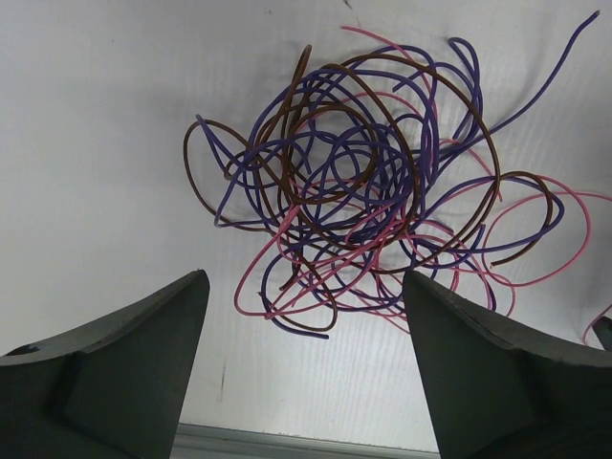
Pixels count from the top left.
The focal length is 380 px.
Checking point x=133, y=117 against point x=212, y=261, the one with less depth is point x=133, y=117.
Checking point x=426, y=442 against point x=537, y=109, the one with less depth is point x=537, y=109.
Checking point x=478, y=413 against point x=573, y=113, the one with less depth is point x=478, y=413.
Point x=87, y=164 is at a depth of 0.192 meters.
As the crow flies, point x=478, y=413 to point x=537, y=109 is 0.149 meters.
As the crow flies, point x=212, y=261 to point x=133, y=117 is 0.084 meters.
